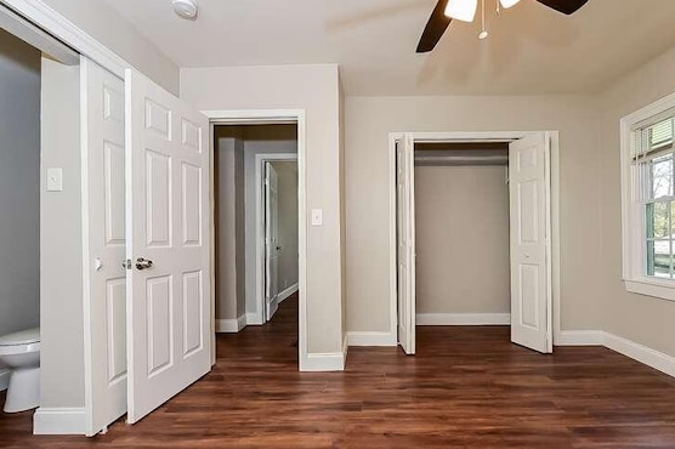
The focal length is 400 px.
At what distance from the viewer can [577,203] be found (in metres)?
3.81

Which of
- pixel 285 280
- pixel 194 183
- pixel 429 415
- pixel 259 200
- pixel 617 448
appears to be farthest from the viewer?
pixel 285 280

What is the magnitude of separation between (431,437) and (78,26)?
9.21ft

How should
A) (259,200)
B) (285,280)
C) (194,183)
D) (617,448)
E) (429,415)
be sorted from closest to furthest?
(617,448)
(429,415)
(194,183)
(259,200)
(285,280)

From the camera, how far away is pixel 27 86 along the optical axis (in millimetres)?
3132

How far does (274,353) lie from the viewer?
3691 mm

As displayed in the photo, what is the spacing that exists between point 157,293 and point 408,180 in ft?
7.13

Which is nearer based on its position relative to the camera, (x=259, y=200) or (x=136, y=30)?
(x=136, y=30)

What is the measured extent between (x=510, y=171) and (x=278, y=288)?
4.03m

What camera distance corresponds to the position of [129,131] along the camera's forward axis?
2.31 m

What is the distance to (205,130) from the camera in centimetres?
317

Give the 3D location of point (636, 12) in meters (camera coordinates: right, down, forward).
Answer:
(1.84, -1.30, 2.40)

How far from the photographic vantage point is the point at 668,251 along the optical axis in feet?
9.94

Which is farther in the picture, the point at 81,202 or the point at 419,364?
the point at 419,364

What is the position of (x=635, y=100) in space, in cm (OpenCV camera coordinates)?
(251, -105, 327)

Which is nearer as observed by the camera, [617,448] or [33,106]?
[617,448]

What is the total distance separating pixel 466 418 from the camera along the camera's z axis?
88.6 inches

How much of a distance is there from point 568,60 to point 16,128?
166 inches

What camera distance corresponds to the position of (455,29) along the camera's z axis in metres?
2.62

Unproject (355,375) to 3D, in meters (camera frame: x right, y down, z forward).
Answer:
(0.14, 1.16, 3.02)

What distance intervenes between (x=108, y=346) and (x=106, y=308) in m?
0.22

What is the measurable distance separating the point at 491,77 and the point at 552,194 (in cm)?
131

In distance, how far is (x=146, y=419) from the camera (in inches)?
92.5
